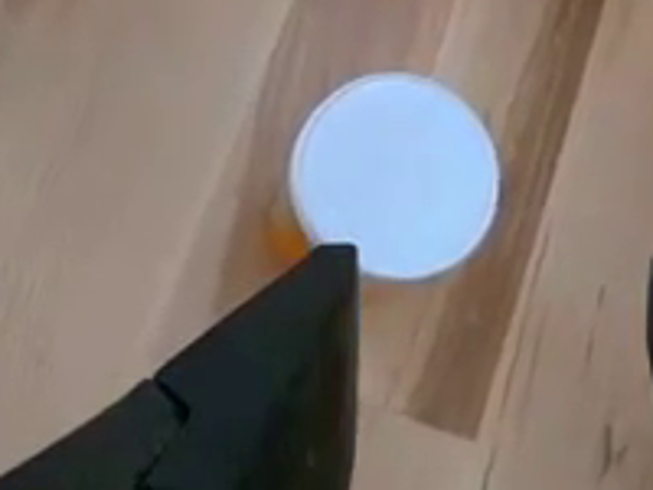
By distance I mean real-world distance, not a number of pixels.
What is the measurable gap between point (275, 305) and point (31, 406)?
19.0cm

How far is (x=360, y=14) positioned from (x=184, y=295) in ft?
0.305

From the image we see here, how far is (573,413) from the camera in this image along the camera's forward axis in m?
0.292

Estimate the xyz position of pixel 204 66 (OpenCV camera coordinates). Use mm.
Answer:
(-33, -49, 288)

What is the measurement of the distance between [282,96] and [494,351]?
9.1 cm

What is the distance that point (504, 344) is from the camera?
0.292 meters

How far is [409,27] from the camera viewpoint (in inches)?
11.85

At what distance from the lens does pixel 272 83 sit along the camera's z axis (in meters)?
0.291

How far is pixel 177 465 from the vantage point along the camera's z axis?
66 mm

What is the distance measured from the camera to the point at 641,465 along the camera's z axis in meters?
0.294

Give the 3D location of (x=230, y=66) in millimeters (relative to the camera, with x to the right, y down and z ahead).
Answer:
(-26, -49, 289)

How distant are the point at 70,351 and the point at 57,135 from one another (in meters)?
0.055

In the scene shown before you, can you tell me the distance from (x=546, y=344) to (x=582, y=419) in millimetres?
22

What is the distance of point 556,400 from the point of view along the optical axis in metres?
0.292

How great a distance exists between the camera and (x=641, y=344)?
0.299m

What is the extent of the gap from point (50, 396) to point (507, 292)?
0.399ft

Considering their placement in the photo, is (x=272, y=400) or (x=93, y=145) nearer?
(x=272, y=400)

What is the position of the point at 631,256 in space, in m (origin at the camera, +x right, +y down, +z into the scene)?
(0.089, 0.003, 0.303)

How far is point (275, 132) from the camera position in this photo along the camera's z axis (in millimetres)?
289
